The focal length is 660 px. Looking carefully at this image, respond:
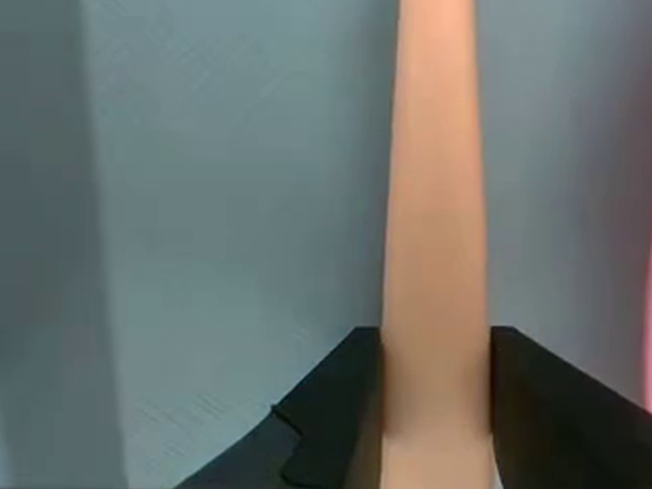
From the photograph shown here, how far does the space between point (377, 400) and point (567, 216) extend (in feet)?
0.175

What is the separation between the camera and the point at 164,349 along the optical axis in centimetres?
11.6

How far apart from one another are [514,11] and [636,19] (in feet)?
0.071

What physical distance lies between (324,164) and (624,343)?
0.225 ft

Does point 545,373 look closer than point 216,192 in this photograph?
Yes

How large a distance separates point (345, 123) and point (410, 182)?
1.8cm

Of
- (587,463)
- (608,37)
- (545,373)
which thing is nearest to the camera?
(587,463)

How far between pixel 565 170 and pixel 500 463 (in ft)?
0.176

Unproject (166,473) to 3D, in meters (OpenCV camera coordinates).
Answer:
(-0.029, 0.042, 0.124)

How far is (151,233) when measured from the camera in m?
0.109

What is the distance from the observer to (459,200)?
9.5 centimetres

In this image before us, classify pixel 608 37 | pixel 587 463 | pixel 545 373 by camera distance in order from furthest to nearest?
pixel 608 37
pixel 545 373
pixel 587 463

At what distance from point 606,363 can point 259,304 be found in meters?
0.068

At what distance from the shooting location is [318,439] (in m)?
0.067

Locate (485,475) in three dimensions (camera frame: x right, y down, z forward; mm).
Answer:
(23, 33, 94)

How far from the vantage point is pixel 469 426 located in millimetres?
94

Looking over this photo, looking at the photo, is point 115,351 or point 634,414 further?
point 115,351

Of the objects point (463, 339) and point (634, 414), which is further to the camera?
point (463, 339)

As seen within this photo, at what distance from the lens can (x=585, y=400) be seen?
0.245 ft

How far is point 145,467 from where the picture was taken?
0.402 feet

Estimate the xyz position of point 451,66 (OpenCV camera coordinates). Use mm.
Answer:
(18, -26, 95)

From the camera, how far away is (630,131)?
0.113 metres

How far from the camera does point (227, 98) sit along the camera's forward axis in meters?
0.105
